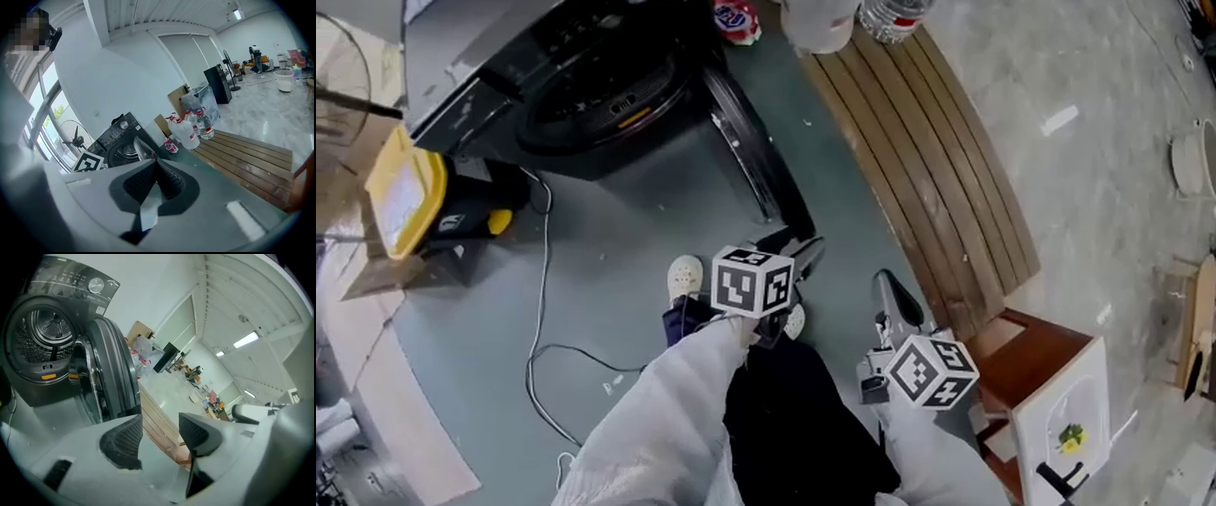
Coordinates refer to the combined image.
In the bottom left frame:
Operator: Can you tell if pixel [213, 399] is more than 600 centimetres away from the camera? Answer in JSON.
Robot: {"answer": false}
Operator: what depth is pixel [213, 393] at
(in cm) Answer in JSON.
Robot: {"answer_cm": 447.3}
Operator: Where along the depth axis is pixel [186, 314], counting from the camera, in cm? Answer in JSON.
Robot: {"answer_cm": 202.1}
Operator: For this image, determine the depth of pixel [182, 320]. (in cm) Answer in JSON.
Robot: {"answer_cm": 216.0}
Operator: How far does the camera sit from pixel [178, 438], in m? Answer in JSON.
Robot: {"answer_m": 1.029}
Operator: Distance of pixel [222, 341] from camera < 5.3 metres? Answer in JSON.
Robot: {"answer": true}
